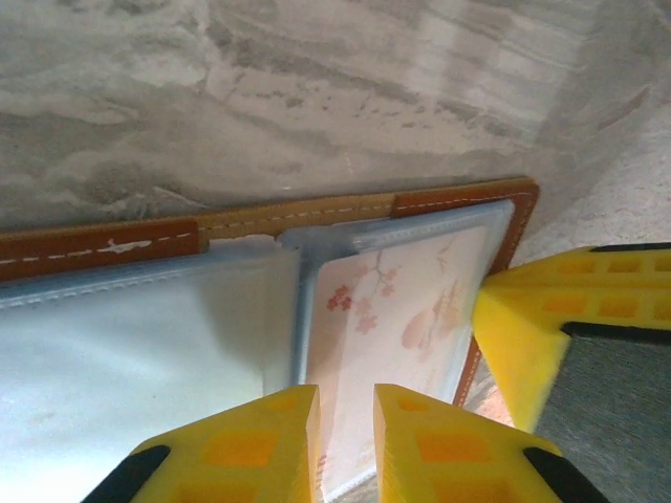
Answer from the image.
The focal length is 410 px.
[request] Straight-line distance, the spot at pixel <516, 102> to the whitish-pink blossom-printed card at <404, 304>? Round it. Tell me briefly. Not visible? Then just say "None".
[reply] Straight line: 6 cm.
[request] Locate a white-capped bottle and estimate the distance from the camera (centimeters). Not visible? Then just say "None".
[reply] None
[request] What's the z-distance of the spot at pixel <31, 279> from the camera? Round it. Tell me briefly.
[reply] Maybe 6 cm.
